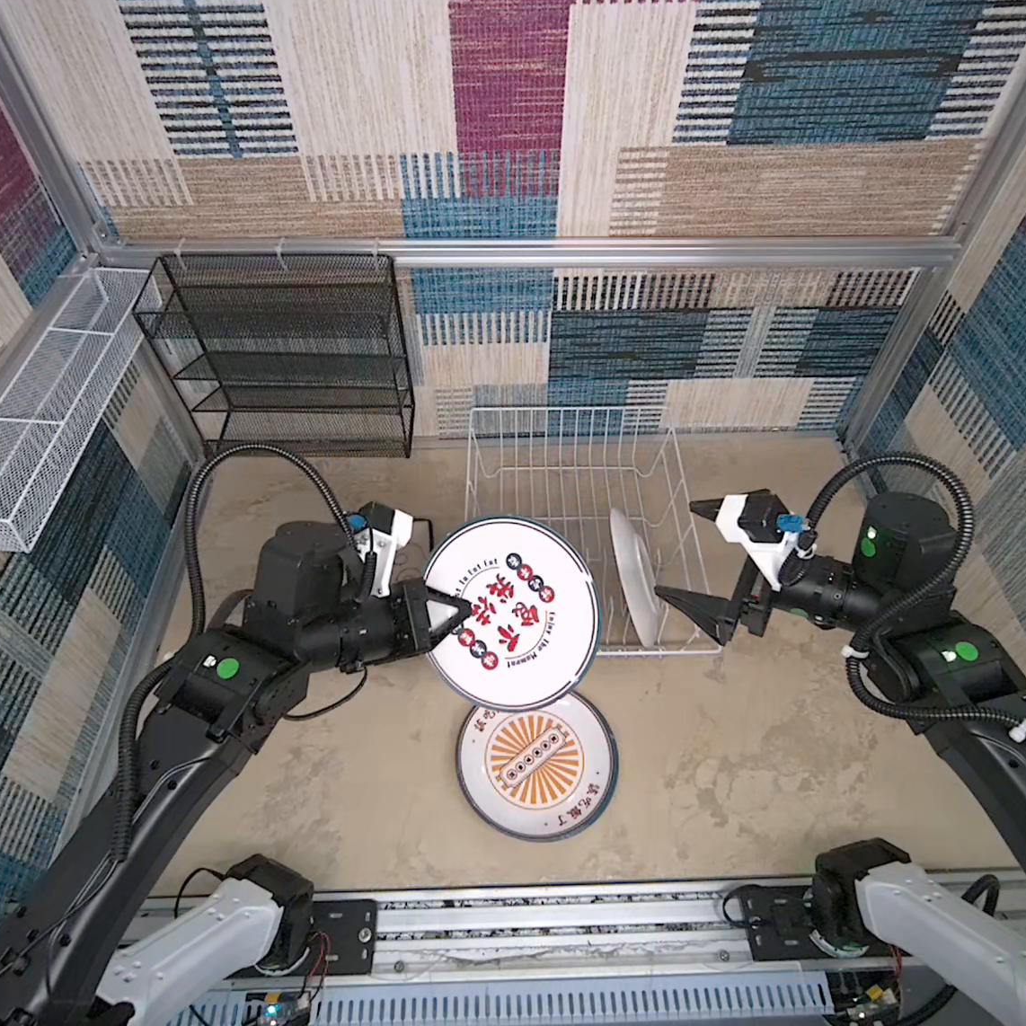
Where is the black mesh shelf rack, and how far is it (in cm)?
(272, 356), 111.7 cm
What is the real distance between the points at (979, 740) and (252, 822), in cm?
76.5
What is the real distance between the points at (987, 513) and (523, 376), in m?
0.71
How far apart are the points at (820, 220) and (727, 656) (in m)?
0.62
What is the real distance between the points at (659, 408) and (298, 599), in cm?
86.4
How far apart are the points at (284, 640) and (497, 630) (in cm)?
23.8
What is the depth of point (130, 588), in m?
1.04
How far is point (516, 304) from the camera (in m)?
1.06
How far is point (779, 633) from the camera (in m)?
0.98
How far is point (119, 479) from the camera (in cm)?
101.8
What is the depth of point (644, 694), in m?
0.93
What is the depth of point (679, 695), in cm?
93.2
